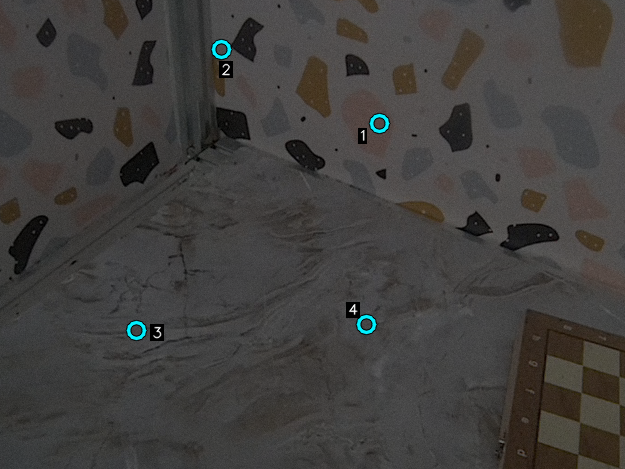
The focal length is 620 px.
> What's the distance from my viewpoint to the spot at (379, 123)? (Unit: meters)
Maybe 0.630m.
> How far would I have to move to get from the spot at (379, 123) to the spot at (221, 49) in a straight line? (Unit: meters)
Approximately 0.191m.
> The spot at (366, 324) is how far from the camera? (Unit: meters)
Looks like 0.490m.
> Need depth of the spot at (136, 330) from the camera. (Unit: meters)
The spot at (136, 330) sits about 0.469m away.
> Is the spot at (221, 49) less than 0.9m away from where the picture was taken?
Yes
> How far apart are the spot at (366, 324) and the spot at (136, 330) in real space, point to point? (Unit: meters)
It's about 0.178m.
